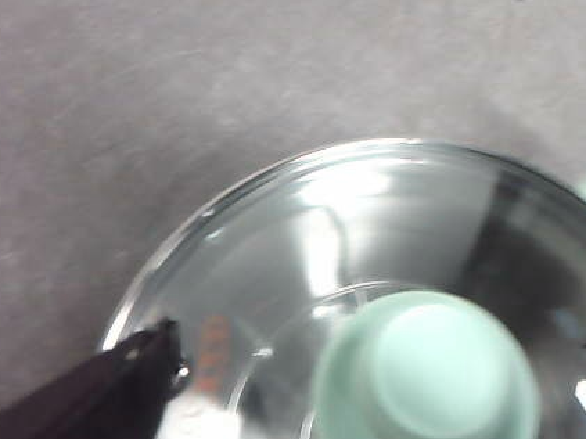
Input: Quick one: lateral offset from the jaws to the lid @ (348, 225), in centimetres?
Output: left by 1.4
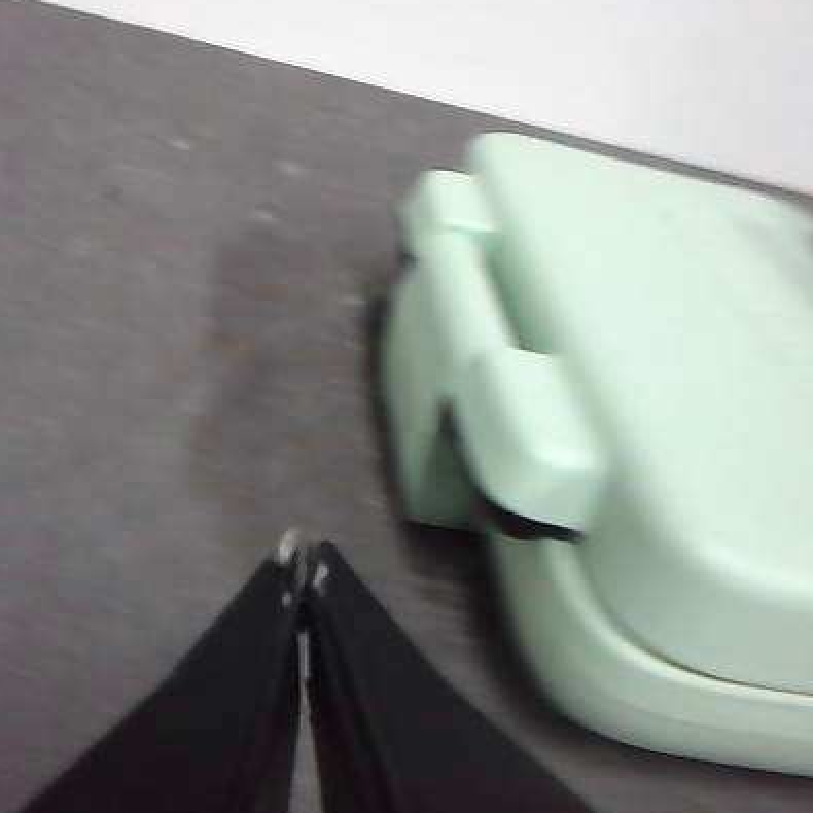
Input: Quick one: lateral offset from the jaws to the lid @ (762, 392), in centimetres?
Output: right by 12.7
